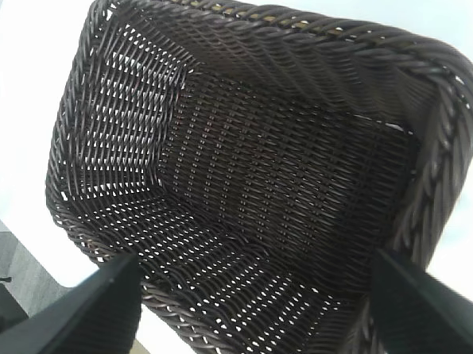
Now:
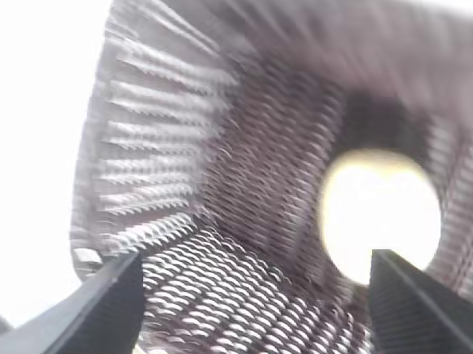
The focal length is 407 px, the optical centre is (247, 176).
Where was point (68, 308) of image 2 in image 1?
on the gripper
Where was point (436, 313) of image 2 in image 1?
on the gripper
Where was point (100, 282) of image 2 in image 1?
on the gripper
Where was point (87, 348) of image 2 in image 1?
on the gripper
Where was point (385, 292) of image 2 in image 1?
on the gripper
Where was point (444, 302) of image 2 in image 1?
on the gripper
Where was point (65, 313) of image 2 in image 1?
on the gripper
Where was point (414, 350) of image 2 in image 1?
on the gripper
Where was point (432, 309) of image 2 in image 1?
on the gripper
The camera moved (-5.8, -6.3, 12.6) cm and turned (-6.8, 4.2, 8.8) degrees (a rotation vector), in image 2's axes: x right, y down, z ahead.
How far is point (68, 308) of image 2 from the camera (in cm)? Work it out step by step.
Same point in image 1: it moves with the camera, so can't triangulate
Depth by eye ≈ 8.8 cm
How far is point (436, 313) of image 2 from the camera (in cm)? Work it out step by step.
Same point in image 1: it moves with the camera, so can't triangulate
Depth by eye ≈ 8.3 cm
